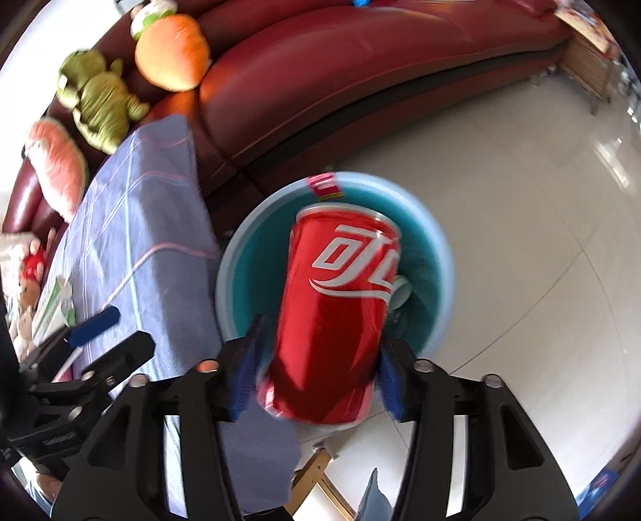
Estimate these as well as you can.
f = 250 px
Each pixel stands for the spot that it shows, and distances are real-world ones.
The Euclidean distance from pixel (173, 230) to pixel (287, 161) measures 38 cm.
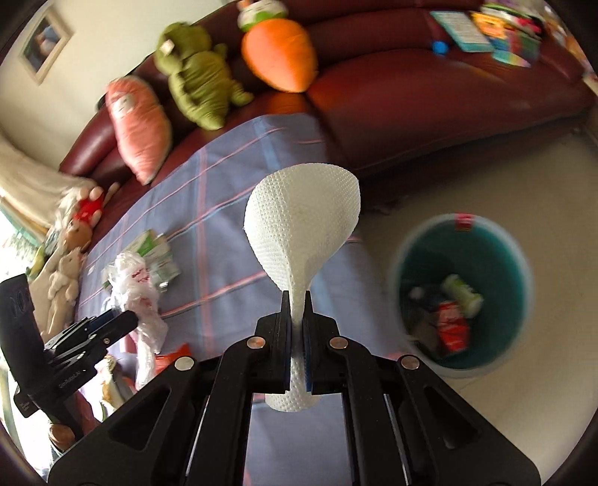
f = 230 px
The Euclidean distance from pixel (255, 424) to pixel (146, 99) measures 114 cm.
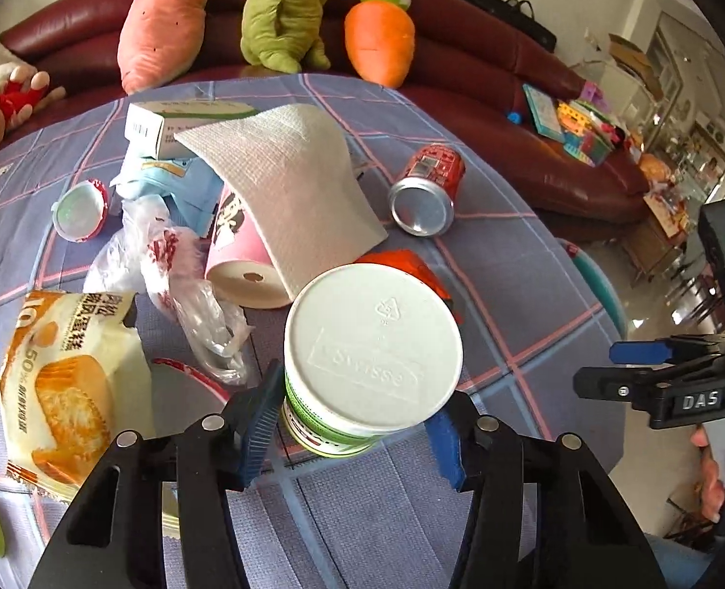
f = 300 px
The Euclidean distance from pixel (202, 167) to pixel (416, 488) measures 24 cm.
